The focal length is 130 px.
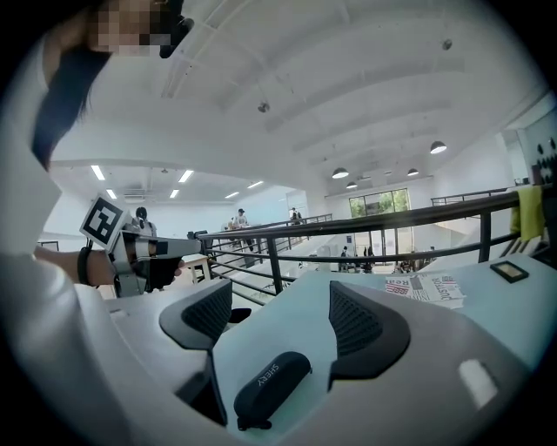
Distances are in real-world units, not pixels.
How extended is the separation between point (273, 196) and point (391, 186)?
5.273m

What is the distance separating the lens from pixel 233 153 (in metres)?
2.552

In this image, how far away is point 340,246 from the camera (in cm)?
631.6

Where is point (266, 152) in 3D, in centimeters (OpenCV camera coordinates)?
(-34.5, -179.1, 337.5)

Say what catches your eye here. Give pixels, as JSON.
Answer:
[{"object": "case", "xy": [271, 388]}]

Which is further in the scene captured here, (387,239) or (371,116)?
(387,239)

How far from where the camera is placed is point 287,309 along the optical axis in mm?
394

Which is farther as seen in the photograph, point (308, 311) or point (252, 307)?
point (252, 307)

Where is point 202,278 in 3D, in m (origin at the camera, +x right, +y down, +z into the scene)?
(-1.479, 1.163, 2.171)

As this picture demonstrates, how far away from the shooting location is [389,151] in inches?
155.25

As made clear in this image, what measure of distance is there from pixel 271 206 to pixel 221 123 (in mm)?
3769

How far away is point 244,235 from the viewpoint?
3.856ft

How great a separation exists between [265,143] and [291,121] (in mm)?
931

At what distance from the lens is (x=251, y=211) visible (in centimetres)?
599.7

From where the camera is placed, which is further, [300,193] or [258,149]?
[300,193]

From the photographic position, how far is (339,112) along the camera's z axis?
2637 millimetres

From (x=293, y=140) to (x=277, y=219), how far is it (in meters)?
3.082

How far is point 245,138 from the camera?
109.70 inches
